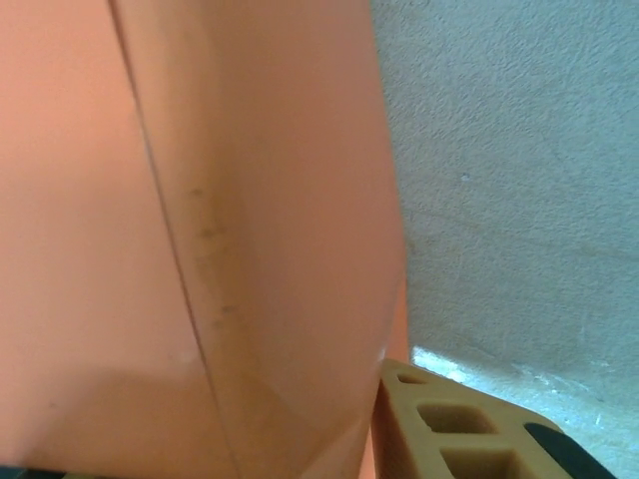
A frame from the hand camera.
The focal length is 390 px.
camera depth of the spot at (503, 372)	9.8cm
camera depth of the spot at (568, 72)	7.8cm
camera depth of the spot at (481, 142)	8.7cm
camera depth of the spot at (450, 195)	9.2cm
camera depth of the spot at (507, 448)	5.8cm
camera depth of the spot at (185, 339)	5.0cm
